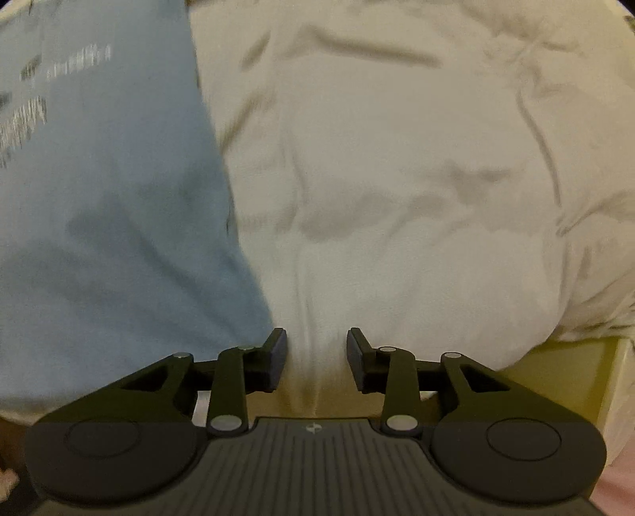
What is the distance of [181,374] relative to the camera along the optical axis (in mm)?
75

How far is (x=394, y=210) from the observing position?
0.669ft

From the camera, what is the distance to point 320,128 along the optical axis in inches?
8.16

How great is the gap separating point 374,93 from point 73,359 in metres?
0.33

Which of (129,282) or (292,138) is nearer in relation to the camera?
(129,282)

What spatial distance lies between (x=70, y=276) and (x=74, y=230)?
0.110 ft

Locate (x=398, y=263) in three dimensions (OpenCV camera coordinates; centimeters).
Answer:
(5.7, -0.6, 20.6)

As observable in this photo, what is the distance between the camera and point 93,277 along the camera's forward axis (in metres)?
0.16

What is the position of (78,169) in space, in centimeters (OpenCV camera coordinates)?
(-18.9, -8.1, 16.4)

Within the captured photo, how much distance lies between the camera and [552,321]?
0.23 meters

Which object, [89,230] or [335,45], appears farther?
[335,45]

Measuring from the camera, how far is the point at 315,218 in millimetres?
203

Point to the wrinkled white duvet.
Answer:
[417,191]

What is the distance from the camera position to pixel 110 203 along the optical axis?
0.545ft

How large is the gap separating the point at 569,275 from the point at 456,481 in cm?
31.5

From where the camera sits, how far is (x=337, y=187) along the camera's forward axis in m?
0.20

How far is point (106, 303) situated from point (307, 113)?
20.6cm
